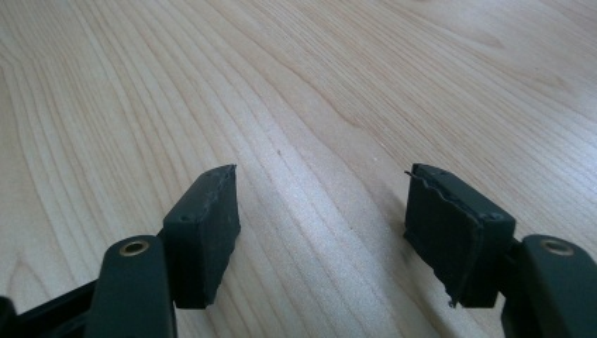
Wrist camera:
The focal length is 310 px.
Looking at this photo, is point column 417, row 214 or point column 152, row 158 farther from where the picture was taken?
point column 152, row 158
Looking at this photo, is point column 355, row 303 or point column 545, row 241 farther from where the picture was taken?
point column 355, row 303
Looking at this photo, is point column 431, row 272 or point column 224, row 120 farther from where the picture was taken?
point column 224, row 120
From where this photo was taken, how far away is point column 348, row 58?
~151 mm
